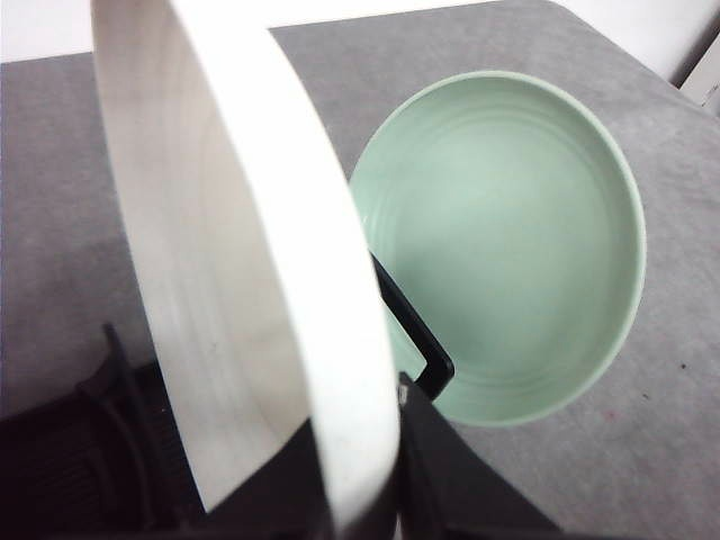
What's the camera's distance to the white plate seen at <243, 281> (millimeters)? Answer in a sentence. The estimated depth of the white plate seen at <243, 281> from the camera is 177 millimeters.
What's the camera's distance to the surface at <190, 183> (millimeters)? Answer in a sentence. The estimated depth of the surface at <190, 183> from the camera is 178 millimeters.
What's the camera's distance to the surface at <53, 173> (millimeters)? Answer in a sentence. The estimated depth of the surface at <53, 173> from the camera is 404 millimeters.
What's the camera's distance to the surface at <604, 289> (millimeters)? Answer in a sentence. The estimated depth of the surface at <604, 289> from the camera is 257 millimeters.
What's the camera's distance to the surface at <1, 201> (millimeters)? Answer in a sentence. The estimated depth of the surface at <1, 201> from the camera is 378 millimeters.
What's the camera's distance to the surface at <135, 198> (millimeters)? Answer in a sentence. The estimated depth of the surface at <135, 198> from the camera is 202 millimeters.
